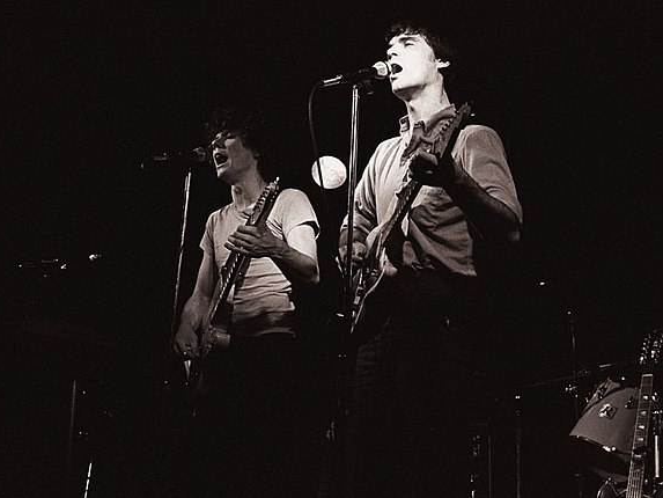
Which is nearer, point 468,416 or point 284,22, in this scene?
point 468,416

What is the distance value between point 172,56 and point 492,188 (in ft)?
8.00

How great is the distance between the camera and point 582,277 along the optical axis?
4.69 metres

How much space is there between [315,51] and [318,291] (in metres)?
1.42

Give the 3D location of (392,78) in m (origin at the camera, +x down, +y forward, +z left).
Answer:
(-0.53, 2.67, -0.19)

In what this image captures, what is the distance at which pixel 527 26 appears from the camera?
157 inches

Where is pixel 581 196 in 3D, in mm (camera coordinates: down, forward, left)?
(-274, 4466, -1302)

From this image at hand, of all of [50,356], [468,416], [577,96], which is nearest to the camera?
[468,416]

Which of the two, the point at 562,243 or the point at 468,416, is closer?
the point at 468,416

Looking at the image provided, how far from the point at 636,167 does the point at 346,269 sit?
254 cm

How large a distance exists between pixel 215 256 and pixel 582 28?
6.68 feet

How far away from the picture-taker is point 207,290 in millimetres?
3292

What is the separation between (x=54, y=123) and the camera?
4.34m

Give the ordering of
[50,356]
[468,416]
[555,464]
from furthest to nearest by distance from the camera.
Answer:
[555,464]
[50,356]
[468,416]

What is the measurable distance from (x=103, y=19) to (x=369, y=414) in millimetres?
2704

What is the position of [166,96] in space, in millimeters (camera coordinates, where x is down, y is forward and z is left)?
(-777, 4381, 845)

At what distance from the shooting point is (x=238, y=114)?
11.2ft

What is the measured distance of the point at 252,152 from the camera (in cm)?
340

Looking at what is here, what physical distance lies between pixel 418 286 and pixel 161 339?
2.30 m

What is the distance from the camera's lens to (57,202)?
436 centimetres

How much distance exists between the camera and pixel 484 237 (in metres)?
2.26

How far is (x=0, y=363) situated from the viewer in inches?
131
